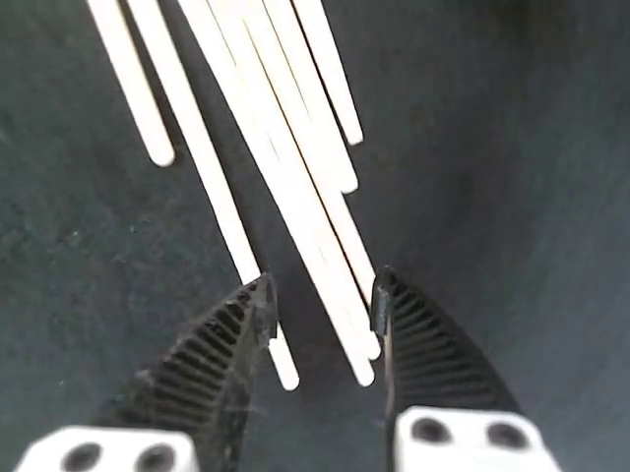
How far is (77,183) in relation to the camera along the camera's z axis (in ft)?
0.386

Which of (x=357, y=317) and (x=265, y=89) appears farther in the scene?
(x=357, y=317)

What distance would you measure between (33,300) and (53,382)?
0.094 feet

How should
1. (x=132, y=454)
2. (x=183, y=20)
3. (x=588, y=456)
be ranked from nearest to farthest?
(x=132, y=454) → (x=183, y=20) → (x=588, y=456)

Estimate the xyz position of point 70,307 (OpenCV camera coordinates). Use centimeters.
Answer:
(-6.9, 2.2, 12.9)

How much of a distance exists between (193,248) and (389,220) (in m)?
0.061

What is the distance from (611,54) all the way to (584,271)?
76mm

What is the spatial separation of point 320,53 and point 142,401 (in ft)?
0.301

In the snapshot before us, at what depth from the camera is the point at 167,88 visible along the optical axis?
4.49 inches

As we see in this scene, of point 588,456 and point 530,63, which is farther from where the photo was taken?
point 588,456

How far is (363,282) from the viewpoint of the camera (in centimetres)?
14.7

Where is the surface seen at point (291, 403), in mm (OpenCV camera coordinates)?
(-6, 62, 161)

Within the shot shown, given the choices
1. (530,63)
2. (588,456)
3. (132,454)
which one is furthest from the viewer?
(588,456)

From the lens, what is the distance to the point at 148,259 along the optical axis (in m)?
0.129

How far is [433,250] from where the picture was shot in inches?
5.86

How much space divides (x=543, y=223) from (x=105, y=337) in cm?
14.7

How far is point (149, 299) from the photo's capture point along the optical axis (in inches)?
5.27

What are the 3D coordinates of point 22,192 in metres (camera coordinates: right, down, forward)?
(-0.074, -0.010, 0.115)

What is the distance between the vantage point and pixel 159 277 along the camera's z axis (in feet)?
0.434

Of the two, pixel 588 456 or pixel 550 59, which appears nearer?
pixel 550 59

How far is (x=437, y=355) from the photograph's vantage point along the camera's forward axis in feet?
0.318

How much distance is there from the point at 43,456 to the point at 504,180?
0.138 m

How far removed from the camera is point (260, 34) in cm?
11.3
